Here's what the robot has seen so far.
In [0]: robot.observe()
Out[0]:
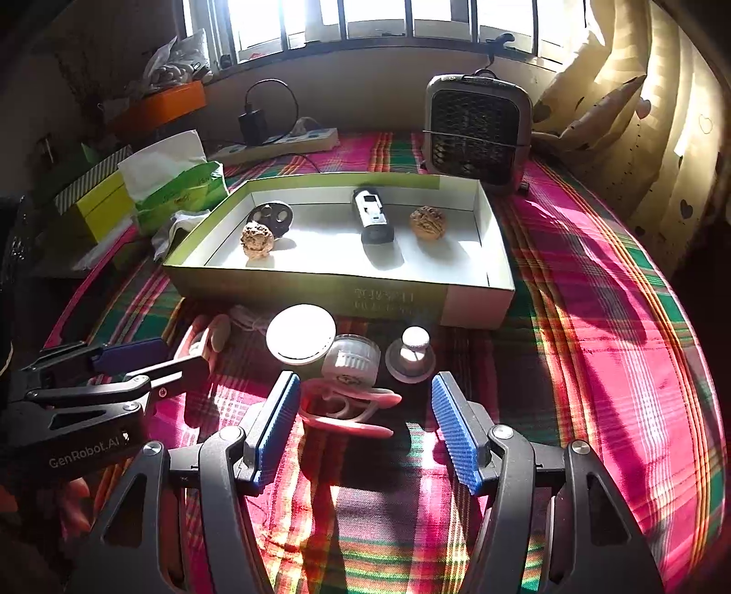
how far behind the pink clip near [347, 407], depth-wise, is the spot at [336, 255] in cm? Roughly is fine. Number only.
9
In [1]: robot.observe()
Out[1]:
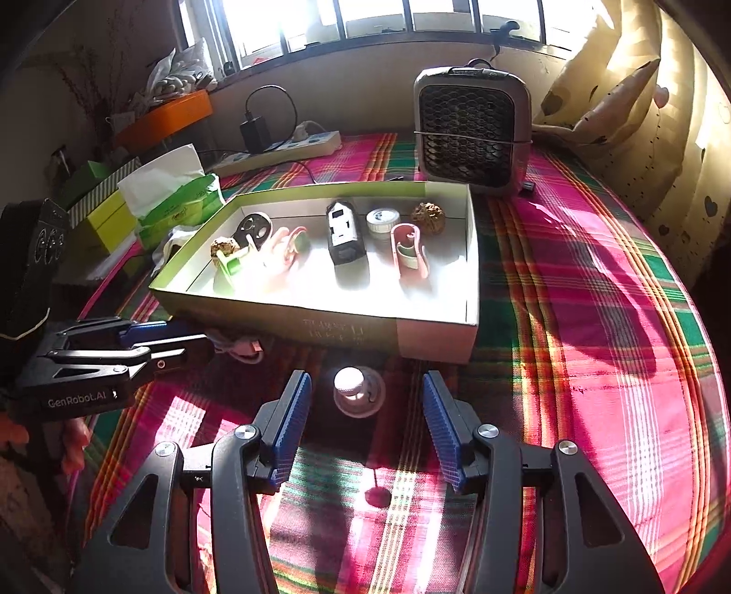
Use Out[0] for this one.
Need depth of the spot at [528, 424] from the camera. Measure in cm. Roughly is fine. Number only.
12
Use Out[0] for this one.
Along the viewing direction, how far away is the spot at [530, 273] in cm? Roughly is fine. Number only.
19
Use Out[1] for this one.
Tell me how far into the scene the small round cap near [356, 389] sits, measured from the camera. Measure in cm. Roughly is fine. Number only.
11
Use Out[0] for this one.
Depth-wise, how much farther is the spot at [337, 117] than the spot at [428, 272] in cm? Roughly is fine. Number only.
32
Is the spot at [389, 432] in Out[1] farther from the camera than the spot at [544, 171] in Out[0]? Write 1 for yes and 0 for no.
0
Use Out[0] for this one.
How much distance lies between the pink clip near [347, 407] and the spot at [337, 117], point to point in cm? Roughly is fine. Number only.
60
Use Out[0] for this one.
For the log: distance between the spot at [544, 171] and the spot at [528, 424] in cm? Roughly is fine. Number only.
42
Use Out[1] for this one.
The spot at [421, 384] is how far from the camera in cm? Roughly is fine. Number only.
14
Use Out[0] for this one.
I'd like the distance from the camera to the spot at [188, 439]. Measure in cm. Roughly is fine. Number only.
12
